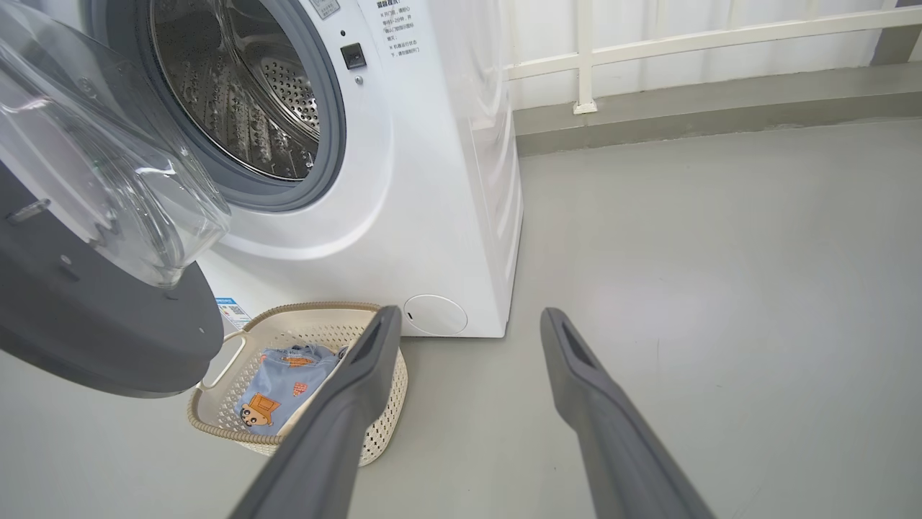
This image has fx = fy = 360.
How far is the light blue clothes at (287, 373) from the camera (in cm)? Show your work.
Physical span ~ 15.4 cm
Edge pixels: (245, 424), (312, 344)
Span in pixels = sqrt((312 - 245)**2 + (424 - 344)**2) = 104 px
Distance = focal length * physical span / span in pixels = 360 * 15.4 / 104 = 53.3 cm
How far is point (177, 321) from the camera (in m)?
0.320
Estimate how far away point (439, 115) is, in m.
0.368
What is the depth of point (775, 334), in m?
0.529
